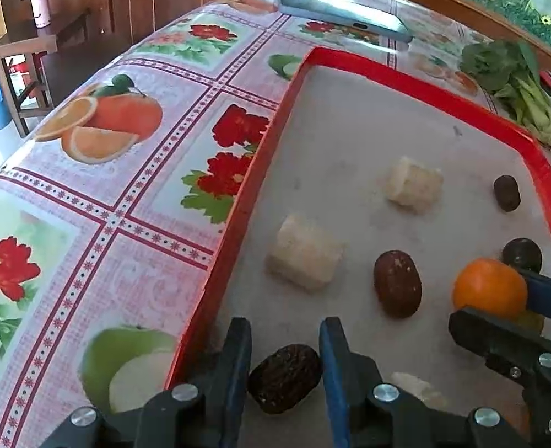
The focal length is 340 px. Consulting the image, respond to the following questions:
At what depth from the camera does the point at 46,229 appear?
0.130 meters

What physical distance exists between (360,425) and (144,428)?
0.164ft

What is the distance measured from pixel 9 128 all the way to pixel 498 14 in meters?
2.095

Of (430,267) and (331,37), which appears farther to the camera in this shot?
(331,37)

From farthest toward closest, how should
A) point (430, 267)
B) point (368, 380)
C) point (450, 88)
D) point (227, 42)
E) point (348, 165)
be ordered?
point (450, 88), point (227, 42), point (348, 165), point (430, 267), point (368, 380)

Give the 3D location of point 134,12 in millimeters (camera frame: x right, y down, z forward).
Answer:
(-555, -837, 1062)

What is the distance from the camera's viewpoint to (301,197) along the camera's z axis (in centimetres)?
16.7

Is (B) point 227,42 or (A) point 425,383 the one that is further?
(B) point 227,42

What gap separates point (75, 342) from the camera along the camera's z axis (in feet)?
0.356

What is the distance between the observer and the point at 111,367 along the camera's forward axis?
0.108 m

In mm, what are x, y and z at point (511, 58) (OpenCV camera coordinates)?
(295, -214, 314)

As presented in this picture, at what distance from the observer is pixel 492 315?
0.107 metres

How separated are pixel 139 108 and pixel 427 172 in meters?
0.167

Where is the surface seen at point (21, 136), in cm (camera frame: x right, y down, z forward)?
(-111.1, -39.8, 113.9)

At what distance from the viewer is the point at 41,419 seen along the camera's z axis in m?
0.087

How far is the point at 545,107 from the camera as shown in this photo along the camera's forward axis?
260mm

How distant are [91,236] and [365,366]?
12.2 centimetres

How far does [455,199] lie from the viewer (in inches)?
7.42

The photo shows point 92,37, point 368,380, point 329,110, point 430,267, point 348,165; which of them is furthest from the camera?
point 92,37

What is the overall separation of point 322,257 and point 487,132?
202 millimetres

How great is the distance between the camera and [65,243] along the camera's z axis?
0.423 feet

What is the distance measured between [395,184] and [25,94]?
158.3 cm

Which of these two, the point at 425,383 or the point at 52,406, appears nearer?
the point at 52,406
